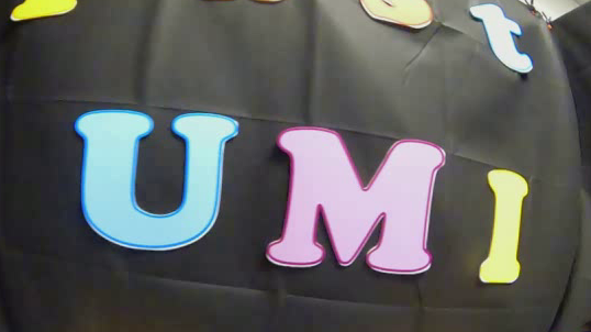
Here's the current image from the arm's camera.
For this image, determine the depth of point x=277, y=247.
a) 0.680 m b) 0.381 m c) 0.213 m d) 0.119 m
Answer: a
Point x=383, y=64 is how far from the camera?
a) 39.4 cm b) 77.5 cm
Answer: b
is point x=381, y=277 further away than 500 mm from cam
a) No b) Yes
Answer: b
